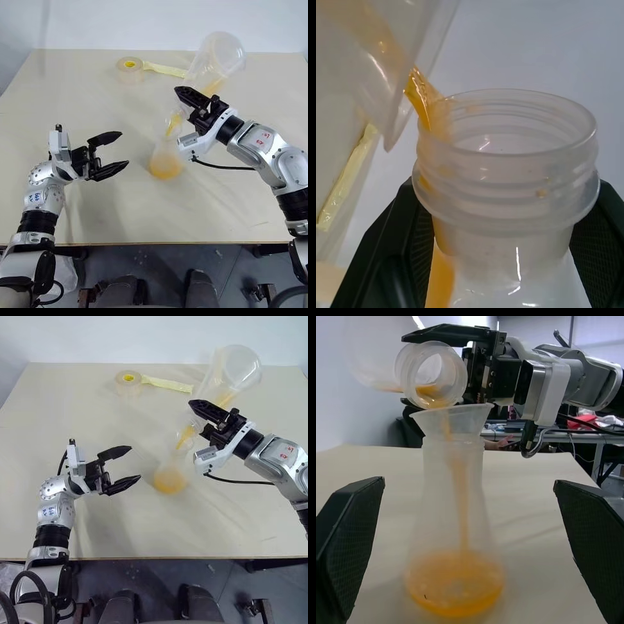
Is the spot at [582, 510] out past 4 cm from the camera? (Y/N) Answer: Y
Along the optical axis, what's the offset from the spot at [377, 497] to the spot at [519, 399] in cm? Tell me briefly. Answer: 13.5 cm more distance.
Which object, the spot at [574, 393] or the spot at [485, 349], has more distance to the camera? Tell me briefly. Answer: The spot at [574, 393], by depth.
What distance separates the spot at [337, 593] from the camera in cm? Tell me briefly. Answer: Maybe 5.9 cm.
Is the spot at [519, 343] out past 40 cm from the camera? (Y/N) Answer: N
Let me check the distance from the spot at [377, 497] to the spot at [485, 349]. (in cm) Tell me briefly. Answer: Straight line: 17.2 cm.
